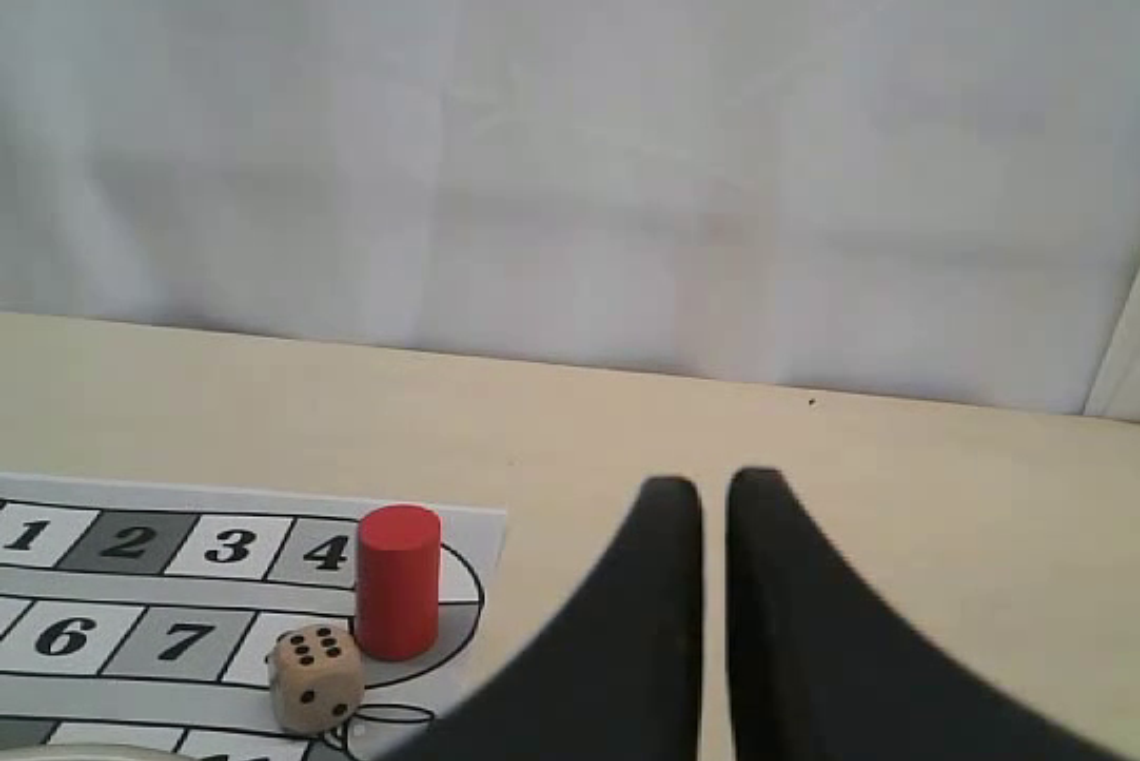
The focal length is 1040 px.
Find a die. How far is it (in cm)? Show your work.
Position in the image: (317, 675)
Edges: (309, 627), (322, 729)
Span in the image = sqrt((322 - 309)^2 + (729 - 627)^2) = 103 px
Actual span ≈ 3.8 cm
Depth = focal length * actual span / span in the image = 1040 * 3.8 / 103 = 38.4 cm
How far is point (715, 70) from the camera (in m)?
0.650
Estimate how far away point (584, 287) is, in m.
0.713
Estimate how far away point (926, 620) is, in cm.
50.2
